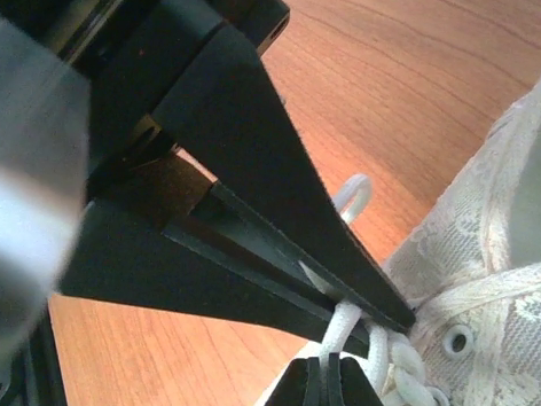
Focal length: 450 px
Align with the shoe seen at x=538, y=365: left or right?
Relative to the end effector, the shoe seen at x=538, y=365 falls on the right.
